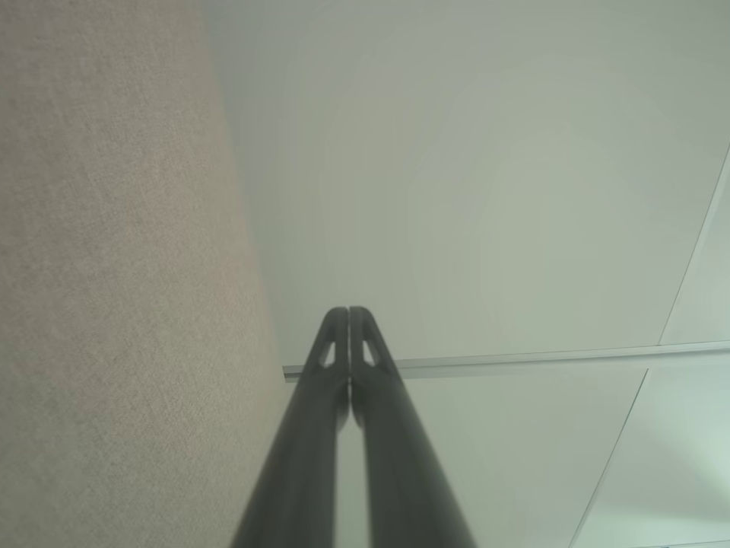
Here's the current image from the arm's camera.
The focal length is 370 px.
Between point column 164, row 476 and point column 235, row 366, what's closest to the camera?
point column 164, row 476
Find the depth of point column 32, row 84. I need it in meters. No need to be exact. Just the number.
0.14
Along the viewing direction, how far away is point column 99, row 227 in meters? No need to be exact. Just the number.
0.18
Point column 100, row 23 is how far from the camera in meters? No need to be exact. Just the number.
0.18
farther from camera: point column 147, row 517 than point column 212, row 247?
no
